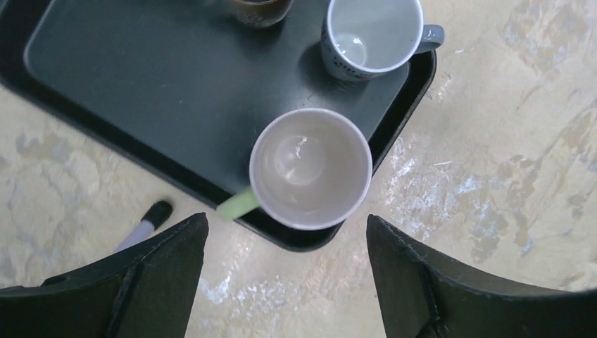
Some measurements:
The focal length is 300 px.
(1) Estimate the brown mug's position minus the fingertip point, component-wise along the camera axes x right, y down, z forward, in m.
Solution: (-0.023, -0.146, 0.091)
